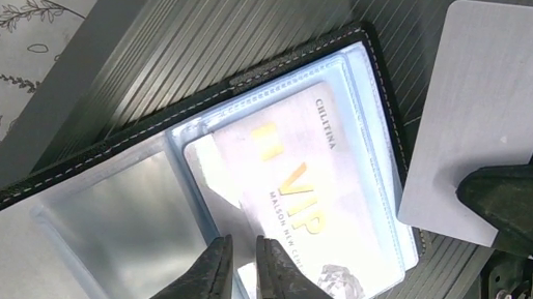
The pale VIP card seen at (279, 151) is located 34mm from the end effector's fingertips.
